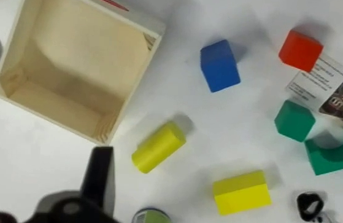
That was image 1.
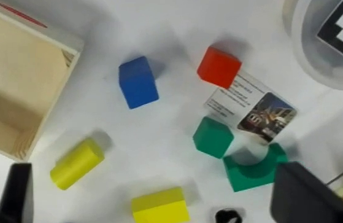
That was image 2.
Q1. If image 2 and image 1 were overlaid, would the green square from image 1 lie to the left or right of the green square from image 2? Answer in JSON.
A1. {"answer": "right"}

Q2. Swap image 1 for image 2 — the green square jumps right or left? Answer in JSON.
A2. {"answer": "left"}

